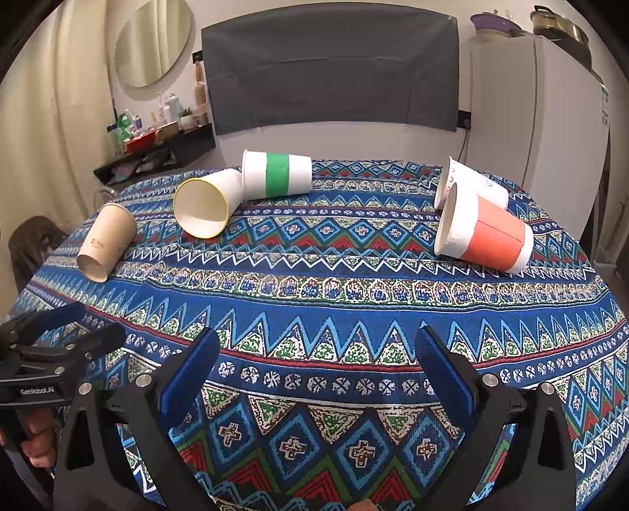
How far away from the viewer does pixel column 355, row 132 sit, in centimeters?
roughly 95.3 cm
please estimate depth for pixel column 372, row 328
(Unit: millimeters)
roughly 161 mm
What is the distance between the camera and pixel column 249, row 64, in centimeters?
roughly 78.2 cm
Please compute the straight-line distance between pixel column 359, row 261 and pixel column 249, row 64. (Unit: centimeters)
roughly 109.3 cm
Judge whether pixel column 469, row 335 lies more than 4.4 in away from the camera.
yep
